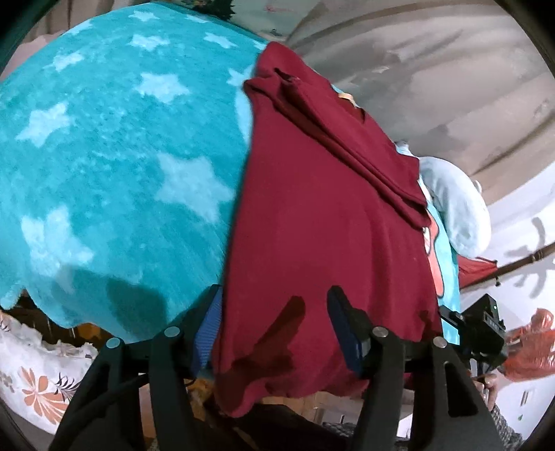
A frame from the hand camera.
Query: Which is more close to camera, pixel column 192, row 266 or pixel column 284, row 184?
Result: pixel column 192, row 266
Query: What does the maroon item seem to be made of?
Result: Soft fabric
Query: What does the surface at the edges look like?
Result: It is a pale surface with a busy, multicoloured pattern.
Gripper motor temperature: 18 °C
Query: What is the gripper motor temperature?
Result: 18 °C
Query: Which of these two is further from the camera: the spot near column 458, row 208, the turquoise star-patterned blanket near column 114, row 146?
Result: spot near column 458, row 208
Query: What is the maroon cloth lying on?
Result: The turquoise cloth with stars
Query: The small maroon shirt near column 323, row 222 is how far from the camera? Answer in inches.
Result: 7
